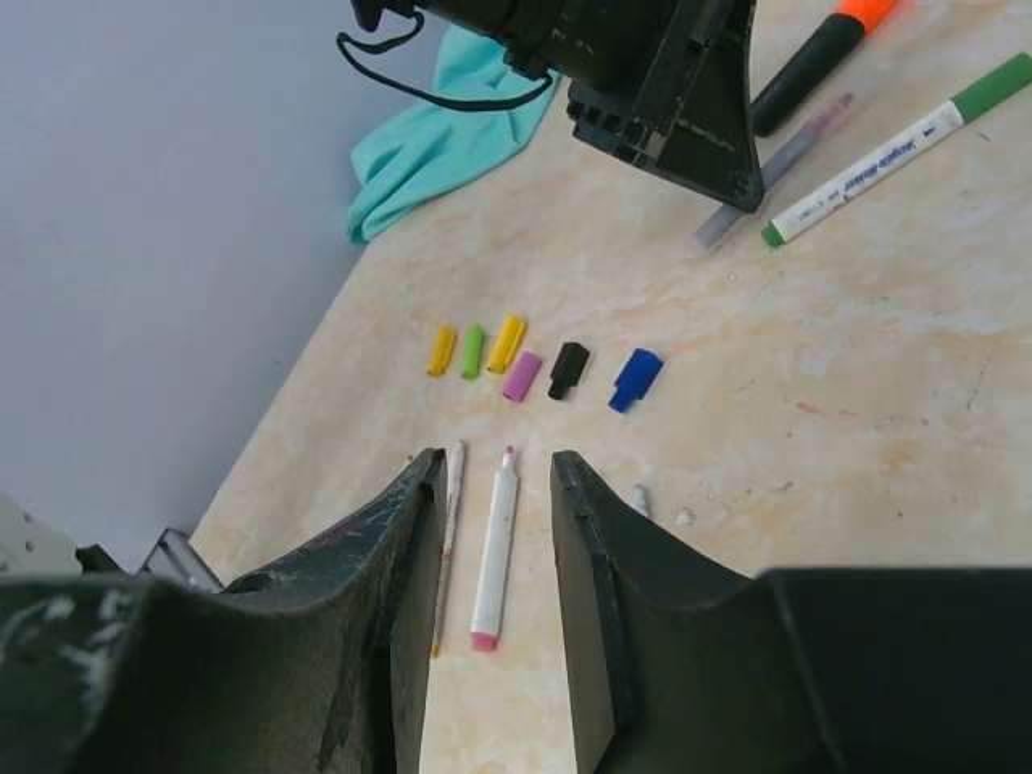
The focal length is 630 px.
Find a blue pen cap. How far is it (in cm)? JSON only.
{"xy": [636, 379], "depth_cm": 31.6}
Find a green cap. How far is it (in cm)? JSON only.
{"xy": [474, 334], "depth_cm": 44.1}
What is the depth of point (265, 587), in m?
0.077
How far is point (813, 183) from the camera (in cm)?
31.6
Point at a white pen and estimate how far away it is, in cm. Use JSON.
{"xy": [486, 629], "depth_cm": 29.7}
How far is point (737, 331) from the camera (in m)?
0.300
